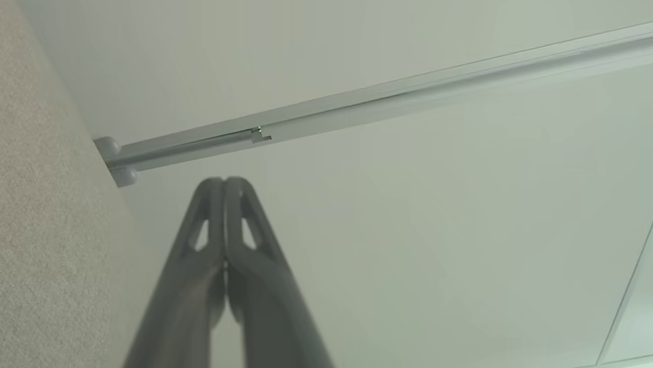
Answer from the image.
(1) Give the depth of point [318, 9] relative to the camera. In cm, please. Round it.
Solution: 67
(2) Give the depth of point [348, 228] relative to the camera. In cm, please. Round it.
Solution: 94
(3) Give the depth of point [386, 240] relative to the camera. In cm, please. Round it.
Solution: 97
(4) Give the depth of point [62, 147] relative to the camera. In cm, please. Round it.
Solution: 30
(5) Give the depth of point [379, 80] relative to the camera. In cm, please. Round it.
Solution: 76
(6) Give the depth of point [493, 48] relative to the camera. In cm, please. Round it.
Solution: 76
